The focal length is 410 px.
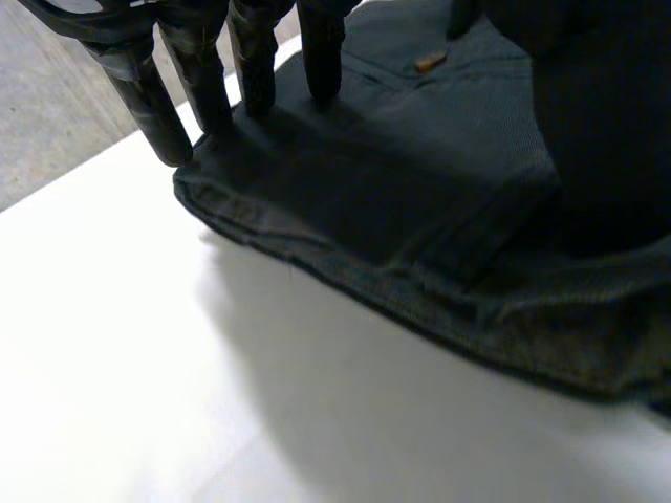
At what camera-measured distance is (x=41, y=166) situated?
1.687 feet

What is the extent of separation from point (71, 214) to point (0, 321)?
15.0cm

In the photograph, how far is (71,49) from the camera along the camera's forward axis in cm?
49.4

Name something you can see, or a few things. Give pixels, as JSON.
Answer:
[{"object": "cloth", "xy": [420, 210]}]

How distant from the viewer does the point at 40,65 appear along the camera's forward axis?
0.482 meters

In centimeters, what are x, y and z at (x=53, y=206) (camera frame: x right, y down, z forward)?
(-28.4, -4.8, 41.0)

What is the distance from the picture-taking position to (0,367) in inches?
8.29

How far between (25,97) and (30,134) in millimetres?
42

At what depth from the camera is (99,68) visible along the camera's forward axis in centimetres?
51.6

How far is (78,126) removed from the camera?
52.3cm

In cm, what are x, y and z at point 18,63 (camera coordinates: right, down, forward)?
(-36.7, -22.1, 47.1)

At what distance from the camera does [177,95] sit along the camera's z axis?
0.576m

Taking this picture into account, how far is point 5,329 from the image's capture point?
0.232 metres
